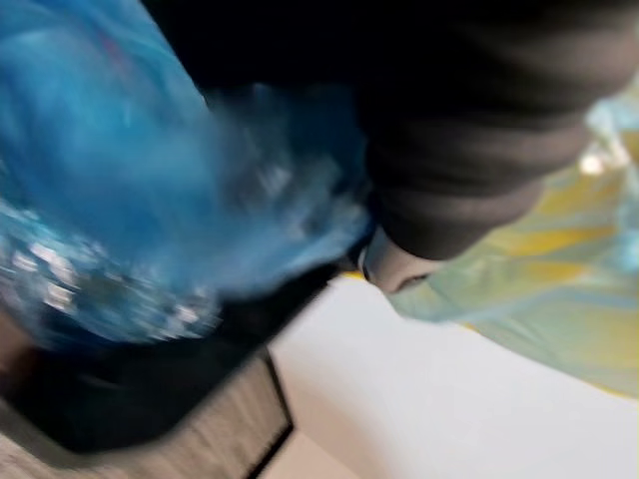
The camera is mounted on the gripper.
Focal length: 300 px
* **the spot at x=608, y=114 or the spot at x=352, y=120 in front:** The spot at x=352, y=120
* **dist the spot at x=360, y=259 to the spot at x=622, y=159:** 0.16m
* **spatial distance the spot at x=399, y=267 to the spot at x=461, y=133:** 0.05m
* **the spot at x=622, y=159 distance from lens:** 0.16m
* **3D dist the spot at x=352, y=120 to the spot at x=608, y=114:** 0.15m
* **viewer distance to the spot at x=360, y=259:** 0.13m
* **the spot at x=461, y=133 observed depth:** 0.07m
* **farther from camera (the spot at x=399, y=267 vs the spot at x=617, y=102):** The spot at x=617, y=102
